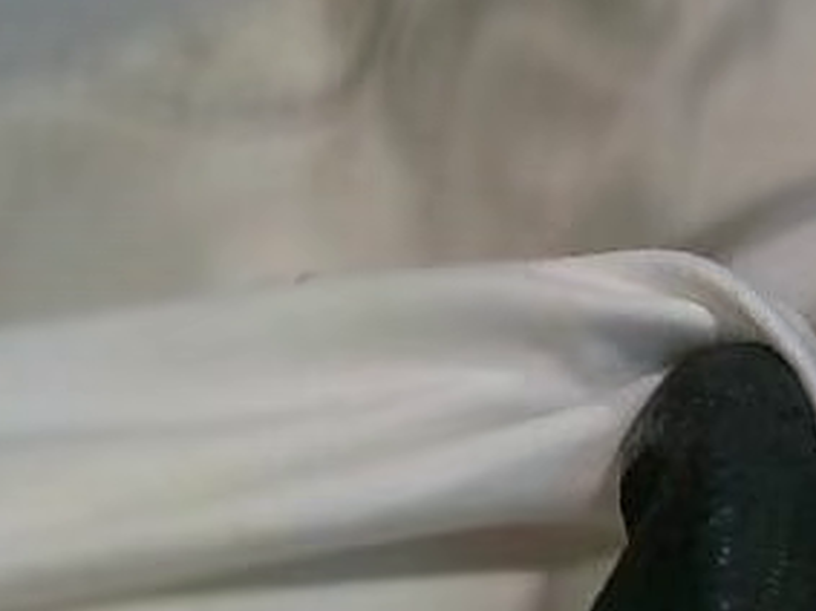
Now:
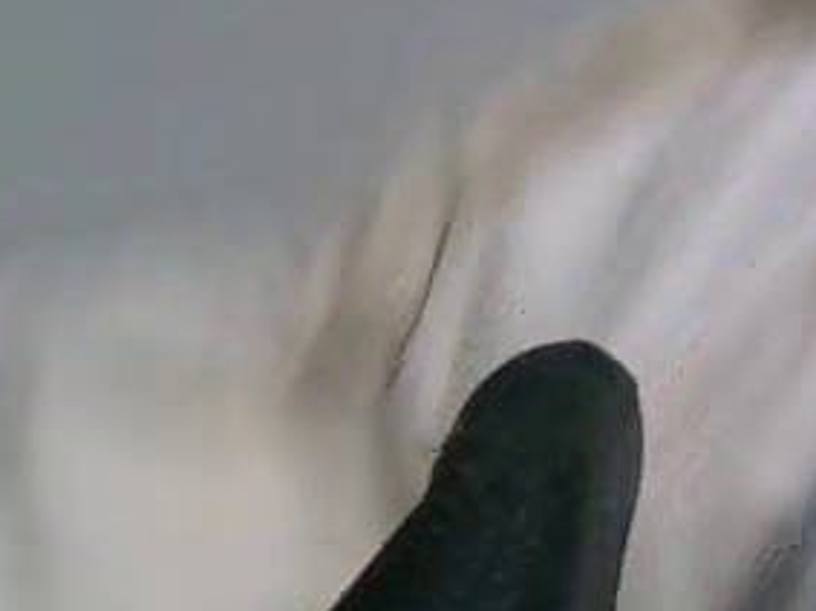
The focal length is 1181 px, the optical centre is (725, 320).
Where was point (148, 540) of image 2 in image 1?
out of view
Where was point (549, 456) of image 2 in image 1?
on the gripper
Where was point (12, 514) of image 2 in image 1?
out of view
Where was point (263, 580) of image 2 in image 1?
out of view
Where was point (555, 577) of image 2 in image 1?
on the gripper
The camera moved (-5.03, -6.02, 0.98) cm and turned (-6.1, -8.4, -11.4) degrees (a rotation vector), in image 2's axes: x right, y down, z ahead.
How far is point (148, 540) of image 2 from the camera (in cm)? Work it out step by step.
Match in image 1: out of view, so can't triangulate
Estimated depth ≈ 18.9 cm
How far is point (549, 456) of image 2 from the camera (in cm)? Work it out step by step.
Match in image 1: it moves with the camera, so can't triangulate
Estimated depth ≈ 7.8 cm
